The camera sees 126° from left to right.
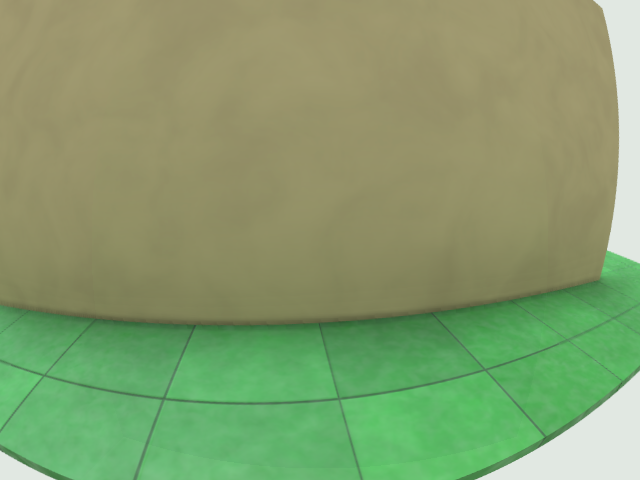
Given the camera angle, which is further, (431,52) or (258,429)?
(431,52)

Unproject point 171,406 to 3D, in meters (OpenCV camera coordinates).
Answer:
(-0.367, 0.412, 0.573)

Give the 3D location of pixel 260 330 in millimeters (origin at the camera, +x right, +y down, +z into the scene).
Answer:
(-205, 311, 954)

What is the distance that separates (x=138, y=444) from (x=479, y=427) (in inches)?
30.54

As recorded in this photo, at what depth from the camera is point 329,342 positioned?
898 millimetres

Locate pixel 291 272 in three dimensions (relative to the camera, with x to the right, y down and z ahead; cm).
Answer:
(-9.4, 10.7, 95.1)

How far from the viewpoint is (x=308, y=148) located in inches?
33.65

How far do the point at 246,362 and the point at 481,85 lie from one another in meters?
1.25

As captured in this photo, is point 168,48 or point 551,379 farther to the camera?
point 168,48

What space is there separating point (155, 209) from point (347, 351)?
759mm

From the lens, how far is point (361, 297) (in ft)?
3.32

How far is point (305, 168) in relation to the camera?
870 mm

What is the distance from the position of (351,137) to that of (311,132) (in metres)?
0.13

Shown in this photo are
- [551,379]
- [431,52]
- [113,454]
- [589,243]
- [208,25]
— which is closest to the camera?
[113,454]

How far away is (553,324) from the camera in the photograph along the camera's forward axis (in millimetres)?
891

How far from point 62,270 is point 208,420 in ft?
2.81

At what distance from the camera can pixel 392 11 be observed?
0.76 metres

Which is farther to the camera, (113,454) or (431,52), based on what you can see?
(431,52)

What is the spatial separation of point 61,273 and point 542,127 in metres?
2.09

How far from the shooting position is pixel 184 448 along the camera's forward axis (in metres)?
0.46

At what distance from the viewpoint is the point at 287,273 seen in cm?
95.0

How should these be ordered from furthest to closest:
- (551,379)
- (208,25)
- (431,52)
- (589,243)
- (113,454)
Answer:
(589,243)
(431,52)
(208,25)
(551,379)
(113,454)

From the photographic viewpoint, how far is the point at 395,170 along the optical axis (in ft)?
2.98
